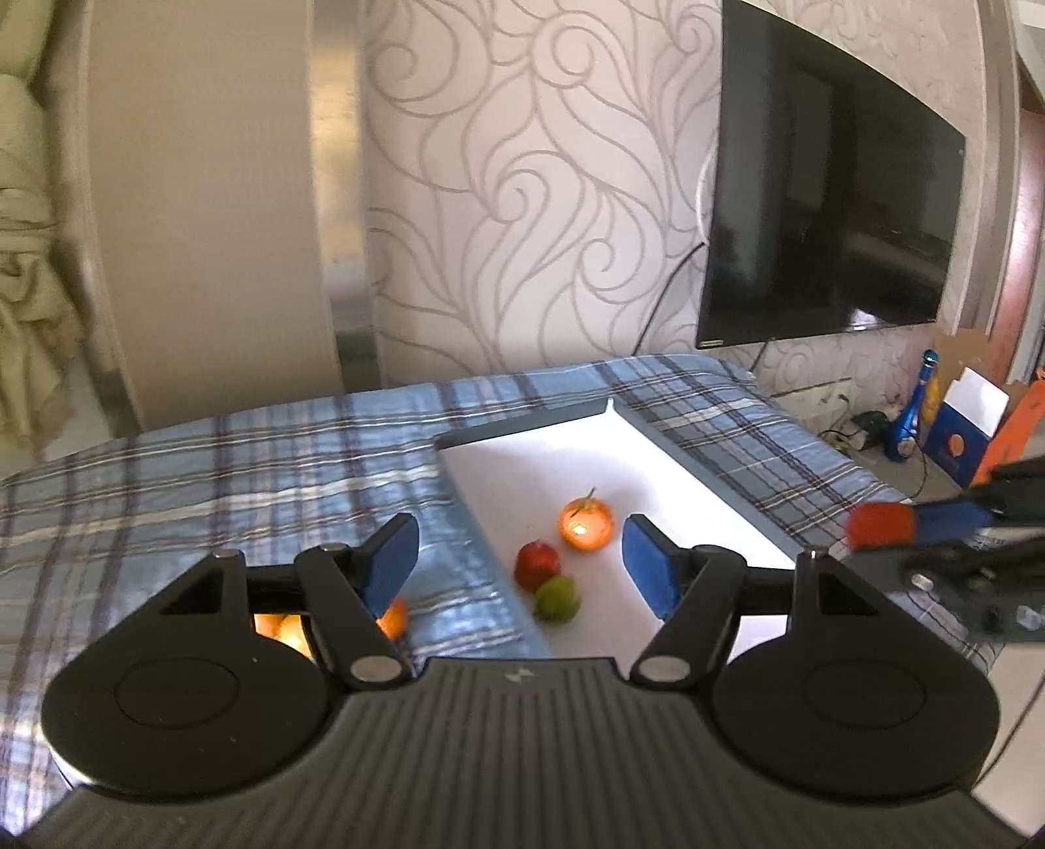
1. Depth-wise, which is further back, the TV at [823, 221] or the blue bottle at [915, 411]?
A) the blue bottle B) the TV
A)
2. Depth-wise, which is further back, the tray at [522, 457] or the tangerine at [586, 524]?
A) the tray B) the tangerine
A)
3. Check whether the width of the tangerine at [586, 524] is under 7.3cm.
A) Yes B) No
A)
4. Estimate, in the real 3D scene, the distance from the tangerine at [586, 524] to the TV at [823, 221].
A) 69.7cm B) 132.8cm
A)
